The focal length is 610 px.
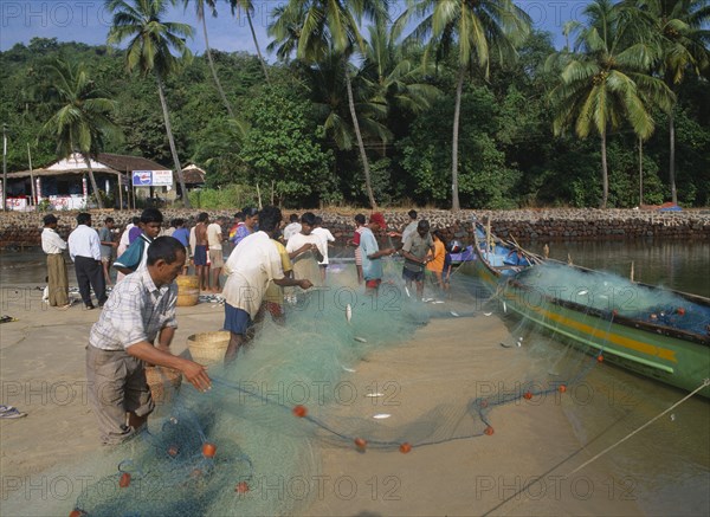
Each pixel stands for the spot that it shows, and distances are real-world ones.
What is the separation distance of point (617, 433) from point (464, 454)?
6.06ft

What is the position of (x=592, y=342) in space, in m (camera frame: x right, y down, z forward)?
(2.98, 1.06, 7.71)

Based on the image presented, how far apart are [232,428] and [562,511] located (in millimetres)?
2620

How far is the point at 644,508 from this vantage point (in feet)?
15.7

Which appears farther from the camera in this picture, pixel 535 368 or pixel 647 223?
pixel 647 223

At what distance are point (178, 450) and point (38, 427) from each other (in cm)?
238

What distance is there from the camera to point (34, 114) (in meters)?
41.7

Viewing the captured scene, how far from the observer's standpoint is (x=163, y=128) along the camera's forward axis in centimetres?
4200

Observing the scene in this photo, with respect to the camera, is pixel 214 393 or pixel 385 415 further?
pixel 385 415

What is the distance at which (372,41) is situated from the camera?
96.7ft

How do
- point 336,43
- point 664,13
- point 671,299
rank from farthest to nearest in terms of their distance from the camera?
1. point 664,13
2. point 336,43
3. point 671,299

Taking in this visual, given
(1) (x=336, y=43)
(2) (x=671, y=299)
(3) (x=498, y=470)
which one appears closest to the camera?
(3) (x=498, y=470)

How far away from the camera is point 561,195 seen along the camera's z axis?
32719mm

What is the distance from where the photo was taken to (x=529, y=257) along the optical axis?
38.5 feet

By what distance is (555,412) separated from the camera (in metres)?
6.31

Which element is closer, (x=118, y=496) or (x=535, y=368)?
(x=118, y=496)

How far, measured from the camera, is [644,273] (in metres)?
17.5

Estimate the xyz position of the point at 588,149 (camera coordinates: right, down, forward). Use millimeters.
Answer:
(12117, -5644, 31797)

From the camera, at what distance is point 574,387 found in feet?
22.6

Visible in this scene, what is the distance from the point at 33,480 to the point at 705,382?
232 inches

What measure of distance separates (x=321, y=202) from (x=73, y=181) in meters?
17.3

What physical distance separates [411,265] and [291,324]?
3.99 meters

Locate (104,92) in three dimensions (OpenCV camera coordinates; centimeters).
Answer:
(-1325, -877, 3247)
